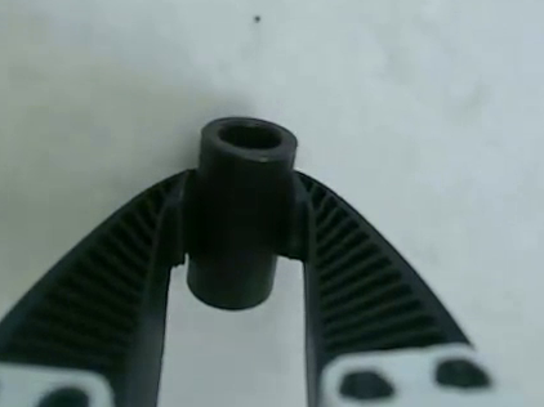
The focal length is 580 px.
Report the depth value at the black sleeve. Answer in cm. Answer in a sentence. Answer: Measured from the camera, the black sleeve is 11 cm away.
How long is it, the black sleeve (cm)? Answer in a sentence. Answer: Tip to tip, the black sleeve measures about 4 cm.
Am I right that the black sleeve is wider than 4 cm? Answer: no
